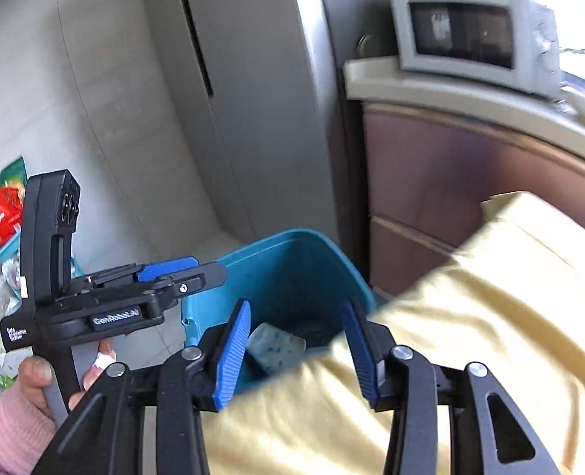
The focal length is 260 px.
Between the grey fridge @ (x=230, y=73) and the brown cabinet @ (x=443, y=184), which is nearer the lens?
brown cabinet
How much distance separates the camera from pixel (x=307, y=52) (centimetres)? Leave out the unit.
43.7
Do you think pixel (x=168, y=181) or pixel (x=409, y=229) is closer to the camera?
pixel (x=409, y=229)
